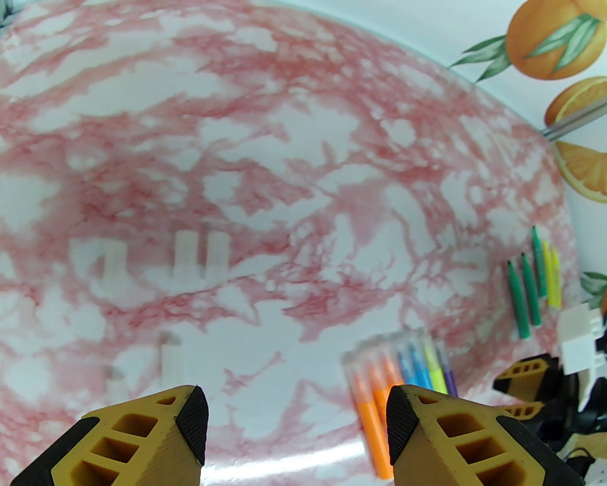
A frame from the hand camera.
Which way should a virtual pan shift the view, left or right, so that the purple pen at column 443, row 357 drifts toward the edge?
Left
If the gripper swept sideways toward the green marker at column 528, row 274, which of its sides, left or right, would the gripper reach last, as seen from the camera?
Right
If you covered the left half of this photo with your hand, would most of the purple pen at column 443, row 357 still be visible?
Yes
